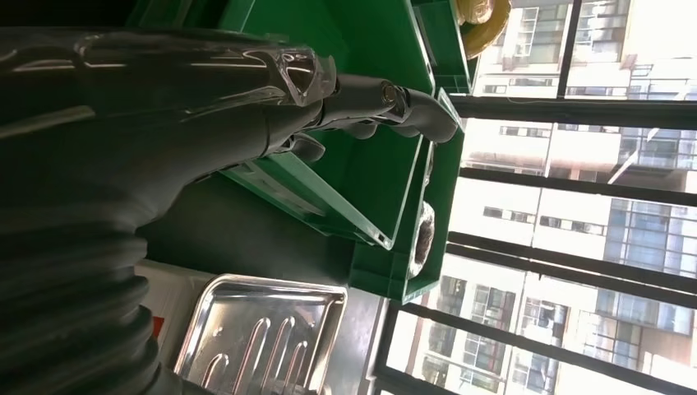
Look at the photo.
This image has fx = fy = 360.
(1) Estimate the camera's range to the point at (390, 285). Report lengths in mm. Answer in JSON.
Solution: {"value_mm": 541}
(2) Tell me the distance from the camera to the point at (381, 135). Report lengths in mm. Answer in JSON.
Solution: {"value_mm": 508}
